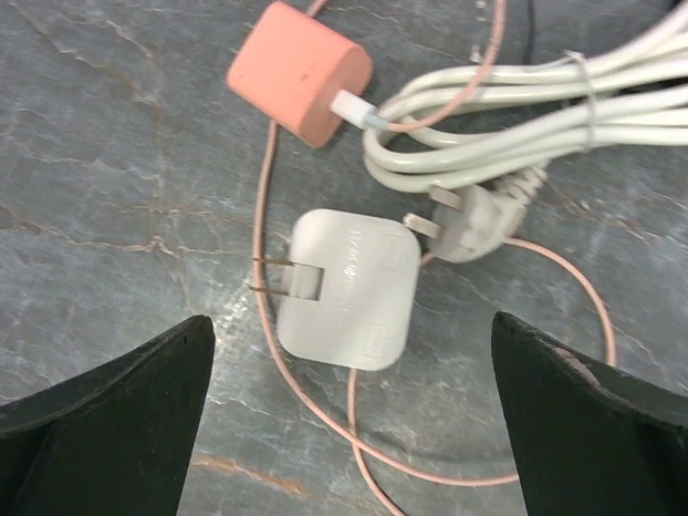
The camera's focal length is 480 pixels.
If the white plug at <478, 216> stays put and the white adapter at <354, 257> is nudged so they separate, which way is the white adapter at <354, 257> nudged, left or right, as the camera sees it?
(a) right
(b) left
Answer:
b
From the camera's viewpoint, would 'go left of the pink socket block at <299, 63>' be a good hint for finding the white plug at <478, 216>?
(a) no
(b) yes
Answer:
a
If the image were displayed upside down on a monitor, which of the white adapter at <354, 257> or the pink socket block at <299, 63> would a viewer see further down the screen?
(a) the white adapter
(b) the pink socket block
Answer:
b
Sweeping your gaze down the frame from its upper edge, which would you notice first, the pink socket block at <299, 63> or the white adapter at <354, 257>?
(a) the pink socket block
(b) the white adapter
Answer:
a
